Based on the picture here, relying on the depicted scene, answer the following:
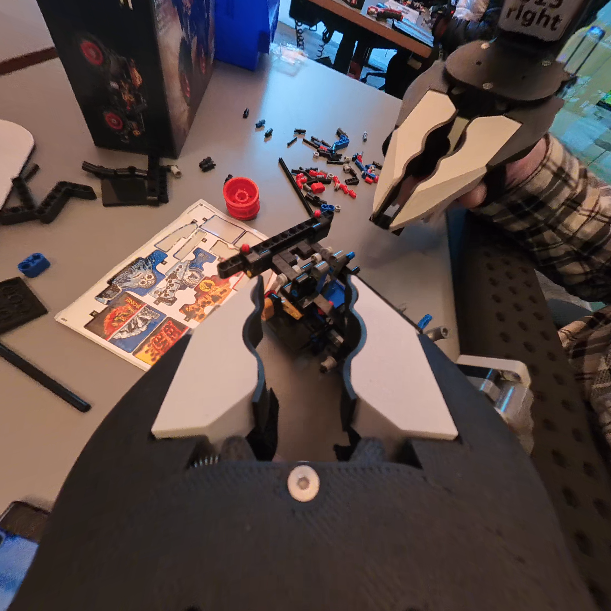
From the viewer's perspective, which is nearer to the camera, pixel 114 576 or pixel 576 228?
pixel 114 576

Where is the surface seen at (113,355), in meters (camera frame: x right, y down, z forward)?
(-0.116, 0.030, 0.154)

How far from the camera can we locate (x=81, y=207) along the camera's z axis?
20.1 centimetres

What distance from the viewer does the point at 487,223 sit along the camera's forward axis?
0.307m

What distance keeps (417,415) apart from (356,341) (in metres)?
0.039

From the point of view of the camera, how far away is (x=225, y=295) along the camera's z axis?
0.195 m

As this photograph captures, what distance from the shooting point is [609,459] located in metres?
0.179

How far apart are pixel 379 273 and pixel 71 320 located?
238 mm

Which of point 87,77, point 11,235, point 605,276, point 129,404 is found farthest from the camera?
point 605,276

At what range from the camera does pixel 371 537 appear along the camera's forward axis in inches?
1.67

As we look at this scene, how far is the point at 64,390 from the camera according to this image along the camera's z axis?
0.447 feet

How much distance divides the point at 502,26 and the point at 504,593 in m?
0.288

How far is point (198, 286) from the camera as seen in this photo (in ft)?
0.632

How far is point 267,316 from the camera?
17.7 cm

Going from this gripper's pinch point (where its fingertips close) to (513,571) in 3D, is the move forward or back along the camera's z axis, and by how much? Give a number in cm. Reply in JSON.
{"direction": "back", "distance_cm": 11.2}

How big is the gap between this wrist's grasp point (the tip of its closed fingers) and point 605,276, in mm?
356

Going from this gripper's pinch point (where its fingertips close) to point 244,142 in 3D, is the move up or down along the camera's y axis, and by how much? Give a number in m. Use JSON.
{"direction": "up", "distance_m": 0.178}

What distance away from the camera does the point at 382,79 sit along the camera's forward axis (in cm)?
253.1

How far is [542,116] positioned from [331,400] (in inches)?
8.76

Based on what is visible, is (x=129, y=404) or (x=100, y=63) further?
(x=100, y=63)

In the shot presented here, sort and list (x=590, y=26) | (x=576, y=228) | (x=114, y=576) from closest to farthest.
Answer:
(x=114, y=576) < (x=576, y=228) < (x=590, y=26)

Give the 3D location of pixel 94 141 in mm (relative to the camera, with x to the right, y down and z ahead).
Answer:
(-192, -150, 234)

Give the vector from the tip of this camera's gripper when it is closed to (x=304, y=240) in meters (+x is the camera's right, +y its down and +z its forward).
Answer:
(-0.001, -0.031, 0.032)

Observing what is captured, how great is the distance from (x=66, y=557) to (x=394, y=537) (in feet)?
0.182

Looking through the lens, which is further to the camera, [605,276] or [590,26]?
[590,26]

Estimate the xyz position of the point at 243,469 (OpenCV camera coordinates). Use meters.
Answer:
(-0.012, 0.033, 0.051)

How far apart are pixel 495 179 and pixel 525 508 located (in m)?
0.196
